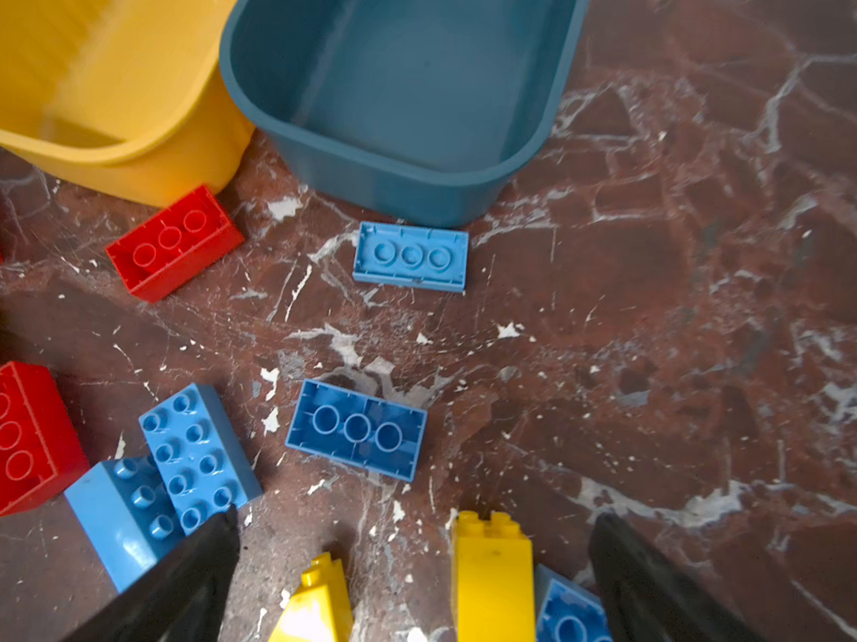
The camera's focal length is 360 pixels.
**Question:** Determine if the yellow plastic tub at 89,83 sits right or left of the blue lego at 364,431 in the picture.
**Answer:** Left.

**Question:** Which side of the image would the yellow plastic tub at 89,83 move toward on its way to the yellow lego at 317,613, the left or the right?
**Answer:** Right.

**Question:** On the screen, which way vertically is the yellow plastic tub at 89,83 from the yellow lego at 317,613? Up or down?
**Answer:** Up.

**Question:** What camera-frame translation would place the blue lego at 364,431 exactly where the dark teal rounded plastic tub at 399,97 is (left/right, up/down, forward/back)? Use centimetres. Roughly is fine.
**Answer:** 2 centimeters to the right, 19 centimeters up and 6 centimeters forward.

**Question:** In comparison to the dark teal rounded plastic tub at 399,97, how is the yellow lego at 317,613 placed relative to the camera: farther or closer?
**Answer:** Closer.

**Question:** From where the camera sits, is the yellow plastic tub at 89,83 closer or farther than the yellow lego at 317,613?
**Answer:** Farther.

